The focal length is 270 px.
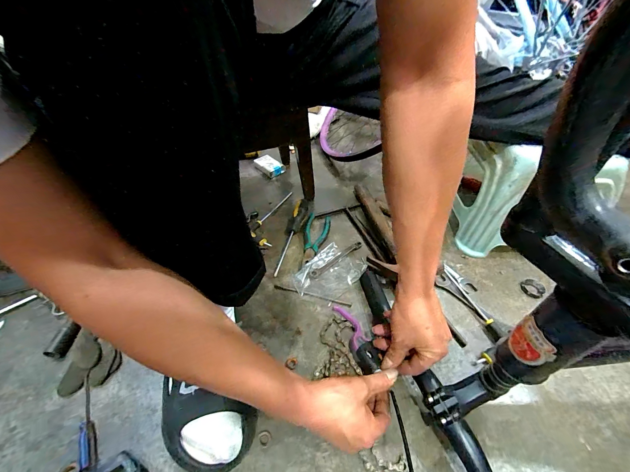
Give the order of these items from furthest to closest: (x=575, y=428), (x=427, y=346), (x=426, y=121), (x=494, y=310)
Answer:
(x=494, y=310) > (x=575, y=428) > (x=427, y=346) > (x=426, y=121)

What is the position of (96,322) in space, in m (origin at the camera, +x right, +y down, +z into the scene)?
(-0.176, 0.070, 0.222)

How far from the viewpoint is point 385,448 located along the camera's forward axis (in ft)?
1.205

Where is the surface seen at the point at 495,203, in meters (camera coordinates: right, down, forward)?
(0.356, -0.065, 0.542)

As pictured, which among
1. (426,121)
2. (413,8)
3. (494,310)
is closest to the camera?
(413,8)

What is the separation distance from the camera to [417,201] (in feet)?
0.976

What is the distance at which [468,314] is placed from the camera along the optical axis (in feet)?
1.659

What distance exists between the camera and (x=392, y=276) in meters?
0.527

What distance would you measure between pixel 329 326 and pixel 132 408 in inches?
12.37

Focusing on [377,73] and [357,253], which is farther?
[357,253]

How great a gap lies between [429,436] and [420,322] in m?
0.182

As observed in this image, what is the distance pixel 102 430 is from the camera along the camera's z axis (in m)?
0.373

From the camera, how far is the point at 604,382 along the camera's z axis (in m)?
0.434

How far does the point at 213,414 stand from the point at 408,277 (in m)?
0.302

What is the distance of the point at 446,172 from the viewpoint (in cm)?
28.0

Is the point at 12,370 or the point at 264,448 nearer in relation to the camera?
the point at 264,448

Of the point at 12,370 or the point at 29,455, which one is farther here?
the point at 12,370

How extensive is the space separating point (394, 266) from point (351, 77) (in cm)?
34.3

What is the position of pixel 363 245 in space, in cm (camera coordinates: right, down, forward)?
(10.9, 2.3, 62.0)

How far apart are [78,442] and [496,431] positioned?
1.873 feet

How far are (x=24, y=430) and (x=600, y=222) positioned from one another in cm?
64.8

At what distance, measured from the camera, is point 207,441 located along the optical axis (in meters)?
0.335

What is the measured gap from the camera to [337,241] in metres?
0.628
